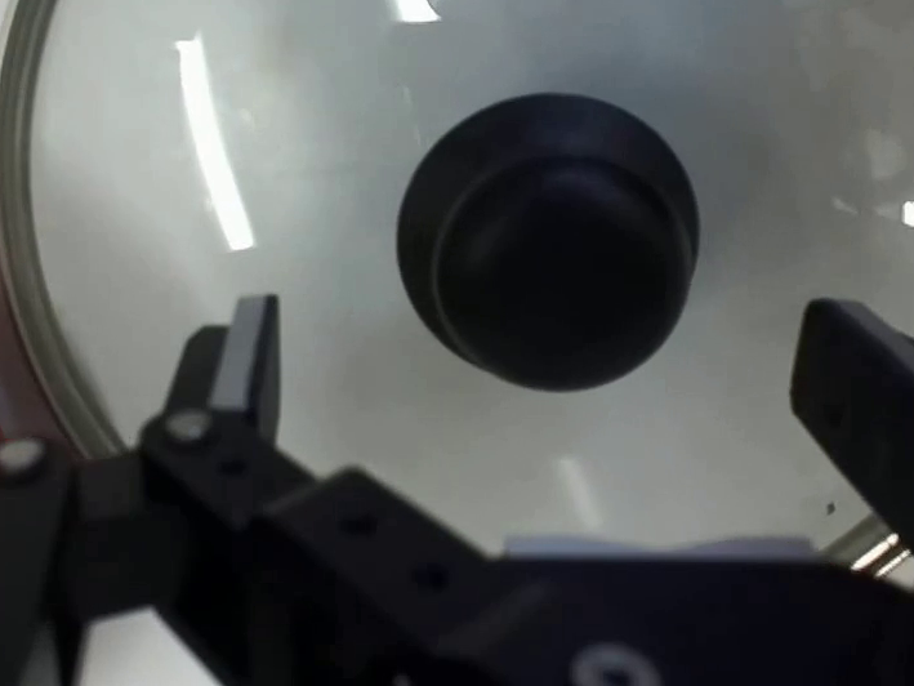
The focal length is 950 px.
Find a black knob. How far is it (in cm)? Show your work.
Location: (547, 226)
Edge pixels: (402, 203), (690, 275)
Span in pixels = sqrt((690 - 402)**2 + (275 - 203)**2) = 297 px
Actual span ~ 5.6 cm
Distance from the camera = focal length * actual span / span in pixels = 950 * 5.6 / 297 = 17.9 cm
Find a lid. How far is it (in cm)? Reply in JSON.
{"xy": [558, 58], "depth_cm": 21.5}
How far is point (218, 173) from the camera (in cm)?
22.6
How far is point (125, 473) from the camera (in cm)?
11.6
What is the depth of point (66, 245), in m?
0.233
